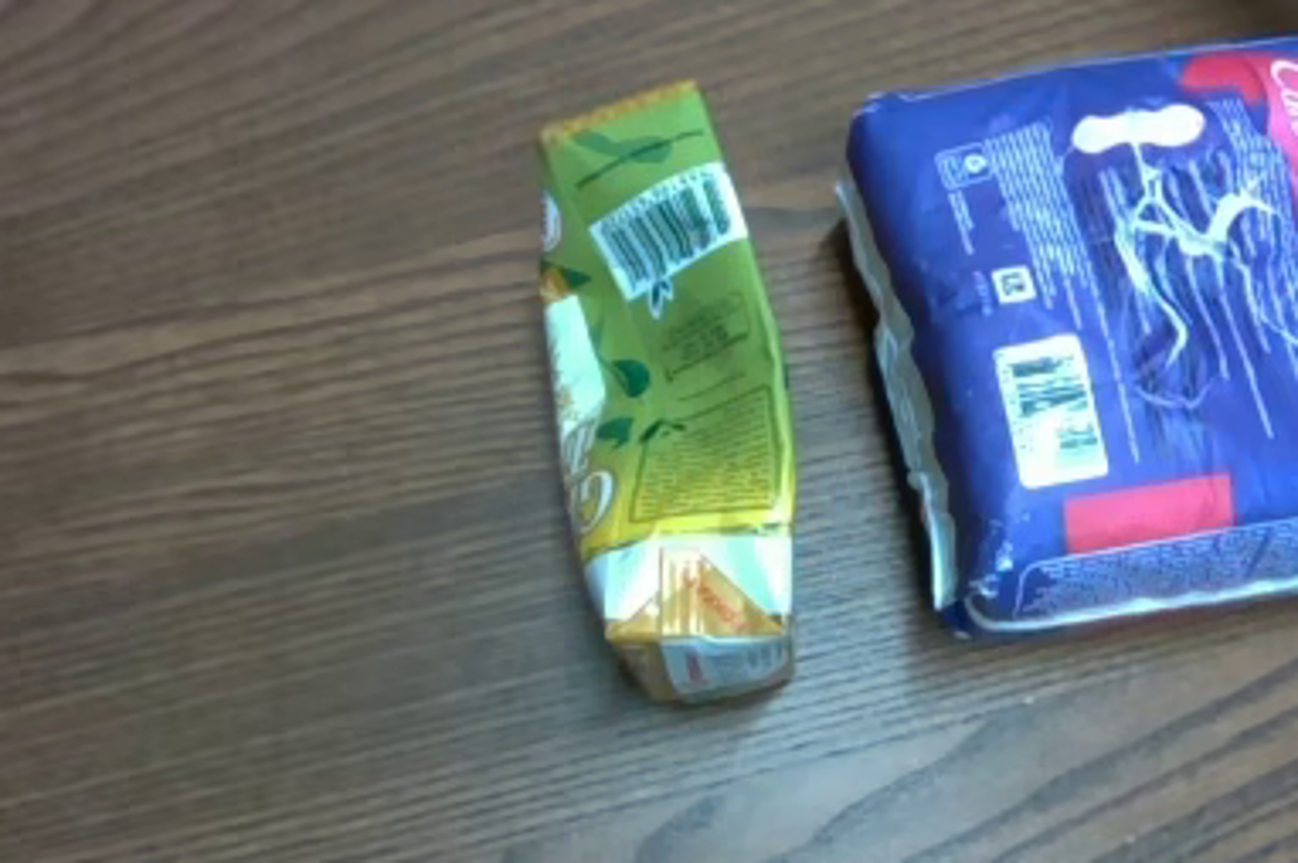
(1) 4.4 cm of clearance, enough for the barcode at (681, 222)?
Solution: Yes.
(2) Judging true size rather than image size, which is larger, the barcode at (681, 222) or the yellow-green packet?
Solution: Probably the yellow-green packet.
